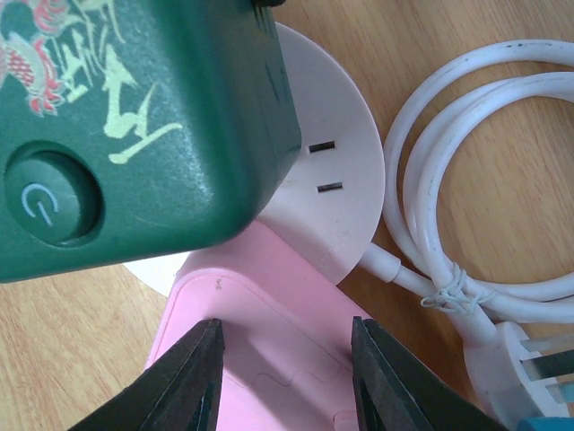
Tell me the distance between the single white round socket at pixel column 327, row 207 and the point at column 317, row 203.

Looks like 0.4cm.

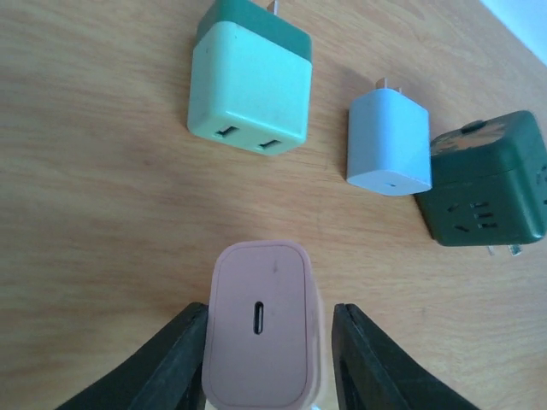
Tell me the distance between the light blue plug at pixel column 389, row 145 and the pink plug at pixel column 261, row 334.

Looks like 10.7cm.

